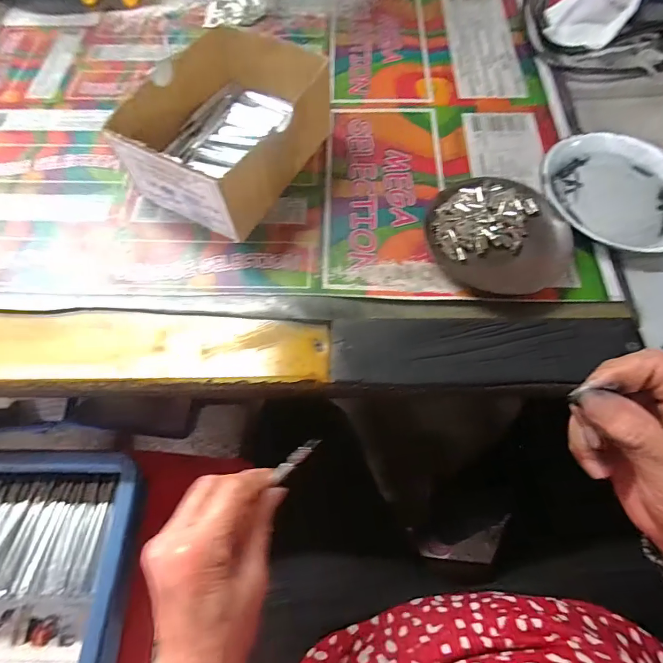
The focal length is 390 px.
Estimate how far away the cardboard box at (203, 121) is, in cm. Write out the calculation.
Edges: (288, 41), (155, 204)
Real size ≈ 18.4 cm
Apparent size = sqrt((288 - 155)^2 + (204 - 41)^2) = 210 px
Depth = focal length * real size / apparent size = 390 * 18.4 / 210 = 34.2 cm
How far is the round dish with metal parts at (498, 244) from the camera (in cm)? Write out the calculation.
Edges: (426, 236), (573, 236)
Real size ≈ 12.3 cm
Apparent size = 573 - 426 = 147 px
Depth = focal length * real size / apparent size = 390 * 12.3 / 147 = 32.6 cm
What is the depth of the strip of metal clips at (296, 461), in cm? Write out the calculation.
Edges: (273, 482), (317, 439)
Real size ≈ 4.0 cm
Apparent size = sqrt((317 - 273)^2 + (482 - 439)^2) = 62 px
Depth = focal length * real size / apparent size = 390 * 4.0 / 62 = 25.2 cm
